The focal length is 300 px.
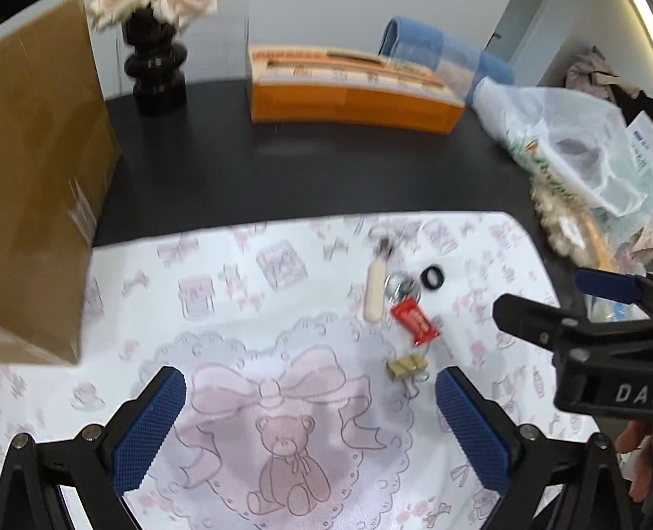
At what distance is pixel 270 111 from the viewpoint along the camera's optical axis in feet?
1.12

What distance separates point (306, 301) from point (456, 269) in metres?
0.17

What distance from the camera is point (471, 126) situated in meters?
0.49

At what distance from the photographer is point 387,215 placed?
1.028 ft

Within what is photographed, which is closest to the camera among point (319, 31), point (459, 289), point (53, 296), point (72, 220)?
point (53, 296)

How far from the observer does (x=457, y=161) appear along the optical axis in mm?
407

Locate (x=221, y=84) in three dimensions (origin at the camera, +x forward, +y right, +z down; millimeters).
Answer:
(391, -161, -289)

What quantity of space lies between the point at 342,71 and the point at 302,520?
48.6 centimetres

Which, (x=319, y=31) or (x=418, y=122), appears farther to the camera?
(x=319, y=31)

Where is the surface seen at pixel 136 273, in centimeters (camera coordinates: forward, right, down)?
(22.3, -16.5, 0.5)

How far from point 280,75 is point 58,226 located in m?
0.29

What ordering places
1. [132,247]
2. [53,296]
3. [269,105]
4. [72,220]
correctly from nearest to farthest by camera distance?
[53,296], [72,220], [132,247], [269,105]

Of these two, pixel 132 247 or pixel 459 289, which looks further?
pixel 459 289

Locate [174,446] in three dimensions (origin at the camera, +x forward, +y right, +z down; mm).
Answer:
(167, -109, 131)

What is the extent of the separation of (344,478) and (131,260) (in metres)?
0.26

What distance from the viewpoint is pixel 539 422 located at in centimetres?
23.2

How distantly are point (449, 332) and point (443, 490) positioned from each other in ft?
0.48

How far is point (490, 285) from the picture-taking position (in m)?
0.30

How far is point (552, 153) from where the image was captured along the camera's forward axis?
0.37 metres

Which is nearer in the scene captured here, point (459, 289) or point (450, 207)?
point (459, 289)

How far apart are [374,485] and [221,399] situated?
0.14m

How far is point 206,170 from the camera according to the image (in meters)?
0.29

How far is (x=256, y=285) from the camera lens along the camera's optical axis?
9.58 inches
